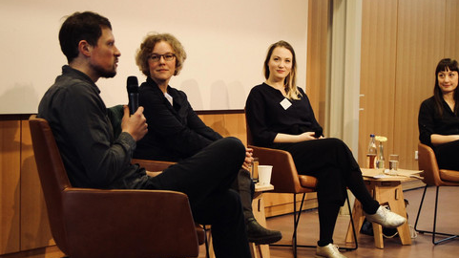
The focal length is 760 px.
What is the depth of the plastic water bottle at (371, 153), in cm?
532.4
